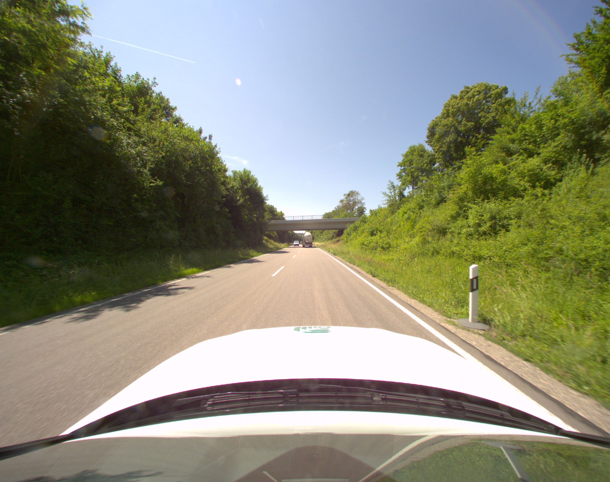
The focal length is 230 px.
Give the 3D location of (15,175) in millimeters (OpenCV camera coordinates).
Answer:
(-11146, -2393, 8665)

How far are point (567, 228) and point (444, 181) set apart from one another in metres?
18.4

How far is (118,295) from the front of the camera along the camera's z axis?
23.5ft

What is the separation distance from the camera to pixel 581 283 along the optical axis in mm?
5639

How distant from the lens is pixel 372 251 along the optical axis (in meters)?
26.4

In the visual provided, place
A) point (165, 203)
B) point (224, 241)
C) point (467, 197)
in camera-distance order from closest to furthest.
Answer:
1. point (467, 197)
2. point (165, 203)
3. point (224, 241)

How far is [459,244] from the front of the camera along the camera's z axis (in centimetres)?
1207

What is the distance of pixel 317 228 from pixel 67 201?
172 feet

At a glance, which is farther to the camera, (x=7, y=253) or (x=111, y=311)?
(x=7, y=253)

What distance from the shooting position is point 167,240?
1638 centimetres

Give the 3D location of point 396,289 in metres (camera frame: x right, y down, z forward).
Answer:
(2.81, 1.58, 7.35)

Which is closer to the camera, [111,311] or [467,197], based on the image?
[111,311]

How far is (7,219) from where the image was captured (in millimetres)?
8578

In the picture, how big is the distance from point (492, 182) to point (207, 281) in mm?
16086

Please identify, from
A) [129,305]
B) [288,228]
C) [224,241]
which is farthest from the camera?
[288,228]

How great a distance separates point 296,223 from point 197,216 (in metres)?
40.3

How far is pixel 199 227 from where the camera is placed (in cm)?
2134

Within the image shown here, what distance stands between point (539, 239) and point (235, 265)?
48.9 ft

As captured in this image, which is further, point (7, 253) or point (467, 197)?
point (467, 197)

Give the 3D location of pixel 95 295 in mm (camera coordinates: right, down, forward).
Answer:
(-6439, 1647, 6870)

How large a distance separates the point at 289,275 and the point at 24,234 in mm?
10031

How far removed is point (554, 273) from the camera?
266 inches

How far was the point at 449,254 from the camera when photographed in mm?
11831
